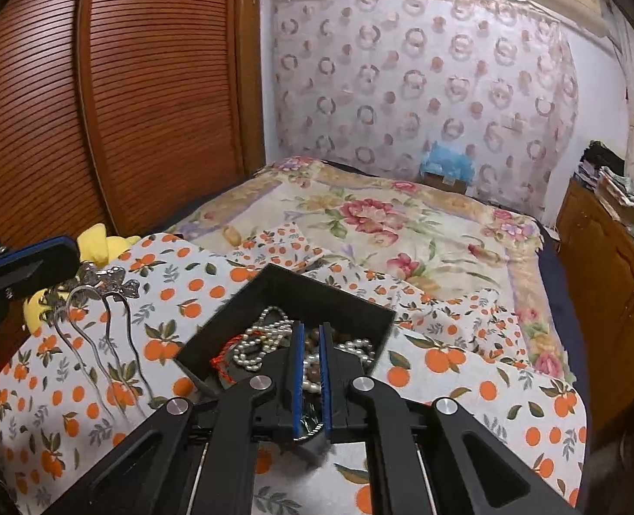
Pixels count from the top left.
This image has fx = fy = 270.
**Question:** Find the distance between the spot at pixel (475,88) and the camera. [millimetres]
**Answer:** Around 1281 mm

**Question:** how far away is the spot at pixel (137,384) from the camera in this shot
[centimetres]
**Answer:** Around 19.5 cm

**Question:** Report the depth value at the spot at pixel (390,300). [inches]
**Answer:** Around 24.9 in

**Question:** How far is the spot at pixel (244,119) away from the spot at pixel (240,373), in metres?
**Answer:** Around 1.264 m

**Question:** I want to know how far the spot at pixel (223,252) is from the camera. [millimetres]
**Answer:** Around 770 mm

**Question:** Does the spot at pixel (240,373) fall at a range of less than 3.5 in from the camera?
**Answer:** No

